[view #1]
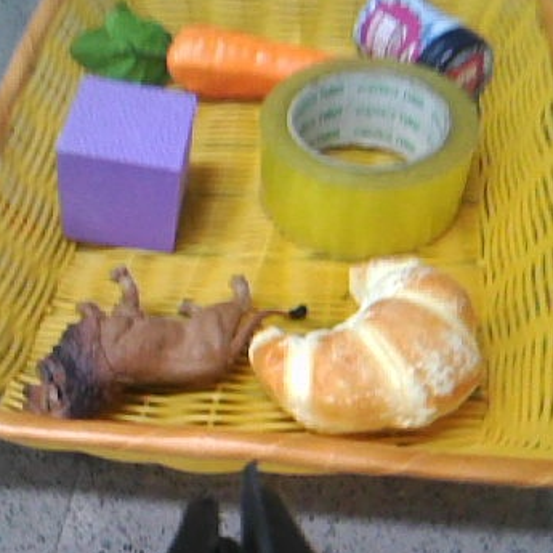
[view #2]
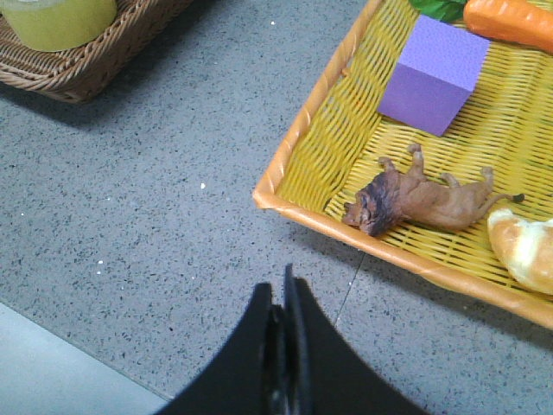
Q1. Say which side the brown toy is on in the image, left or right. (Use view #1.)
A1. Left.

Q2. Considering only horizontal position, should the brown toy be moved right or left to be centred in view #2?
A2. Left.

